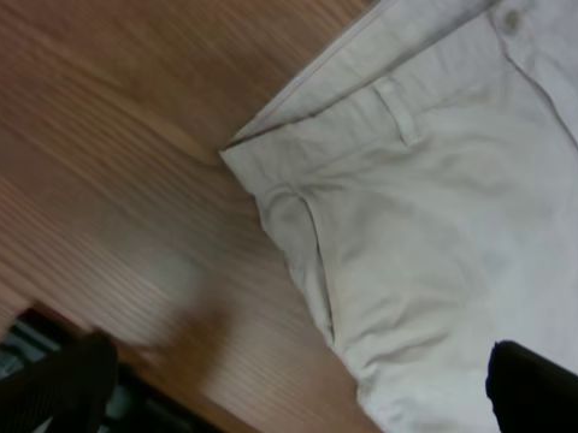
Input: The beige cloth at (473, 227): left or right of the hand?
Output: right
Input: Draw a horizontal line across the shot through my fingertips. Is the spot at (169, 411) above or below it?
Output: below
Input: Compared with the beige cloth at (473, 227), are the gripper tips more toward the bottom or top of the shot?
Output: bottom
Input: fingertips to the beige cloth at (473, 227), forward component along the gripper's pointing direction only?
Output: 22.2 cm
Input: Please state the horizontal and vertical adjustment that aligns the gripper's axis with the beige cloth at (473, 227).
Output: right by 14.2 cm; down by 8.0 cm
